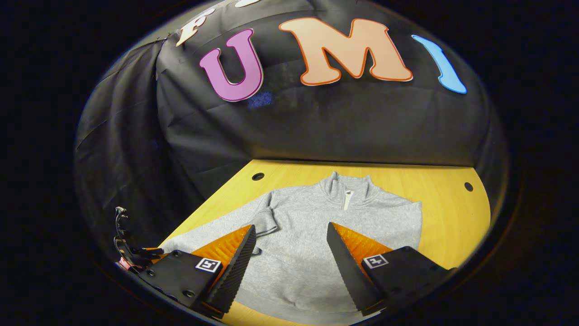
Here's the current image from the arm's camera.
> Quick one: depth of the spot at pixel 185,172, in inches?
Roughly 25.7 inches from the viewpoint.
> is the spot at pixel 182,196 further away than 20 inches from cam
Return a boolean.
true
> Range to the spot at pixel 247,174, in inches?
The camera is 23.2 inches from the spot at pixel 247,174.
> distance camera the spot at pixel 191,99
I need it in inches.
19.4 inches, roughly.
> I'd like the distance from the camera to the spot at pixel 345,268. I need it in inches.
Its depth is about 3.0 inches.
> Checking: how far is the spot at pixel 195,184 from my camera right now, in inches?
Roughly 27.2 inches.
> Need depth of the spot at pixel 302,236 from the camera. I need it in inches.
About 12.3 inches from the camera.
